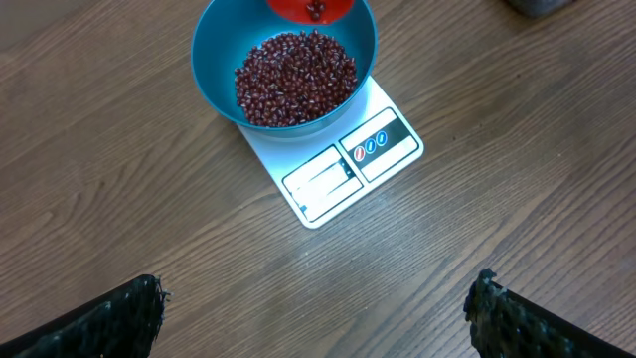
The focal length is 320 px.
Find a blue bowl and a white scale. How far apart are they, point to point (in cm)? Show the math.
Blue bowl: pixel (239, 23), depth ≈ 33.4 cm
White scale: pixel (328, 165), depth ≈ 34.2 cm
Difference in the image plane ≈ 17.4 cm
Depth difference = 34.2 - 33.4 = 0.8 cm
Straight-line distance = √(difference in the image plane² + depth difference²) = √(17.4² + 0.8²) = 17.4 cm
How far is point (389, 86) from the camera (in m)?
0.378
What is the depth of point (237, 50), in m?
0.345
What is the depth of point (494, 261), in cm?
32.2
